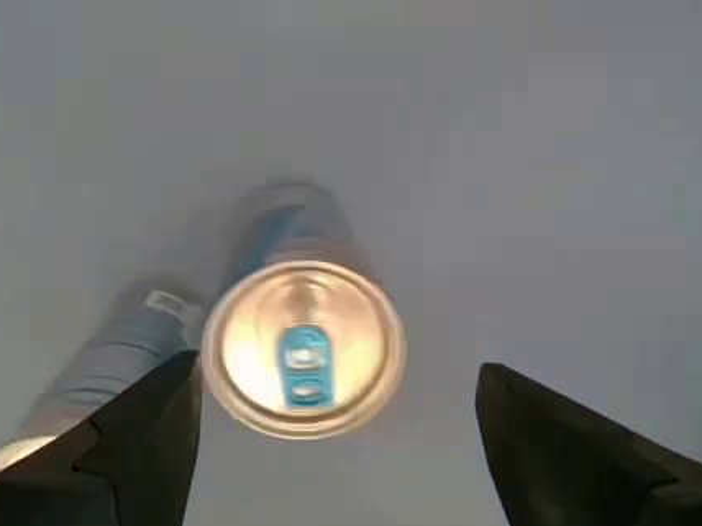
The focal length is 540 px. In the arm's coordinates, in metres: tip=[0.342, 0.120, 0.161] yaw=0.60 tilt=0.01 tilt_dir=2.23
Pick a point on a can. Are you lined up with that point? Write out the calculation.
Can: pixel (304, 333)
Where the gripper would land: (333, 313)
Gap right in the image ≈ -0.008 m
Gap up in the image ≈ -0.005 m
Image right, in the arm's axes = (cos(yaw), sin(yaw)) = (cos(0.60), sin(0.60)) = (0.825, 0.565)
Image up, in the arm's axes = (-sin(yaw), cos(yaw)) = (-0.565, 0.825)
Move = gap right · image right + gap up · image up = -0.008 · (0.825, 0.565) + (-0.005) · (-0.565, 0.825) = (-0.004, -0.009) m
Goal = tip + move = (0.342, 0.120) + (-0.004, -0.009) = (0.338, 0.111) m
Distance to move = √((-0.004)² + (-0.009)²) = 0.010 m
Lined up (within 0.02 m)? 0.010 < 0.02, so yes
